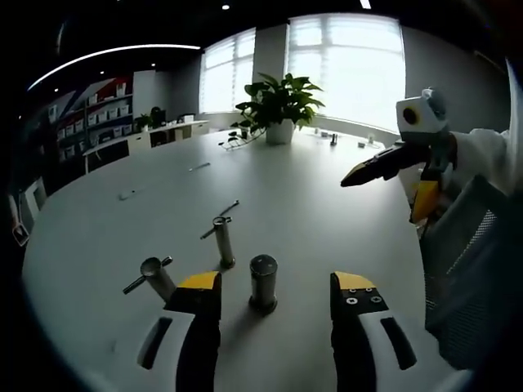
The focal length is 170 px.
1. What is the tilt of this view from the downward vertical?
62°.
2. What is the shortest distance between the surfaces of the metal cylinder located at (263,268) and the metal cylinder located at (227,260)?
52 mm.
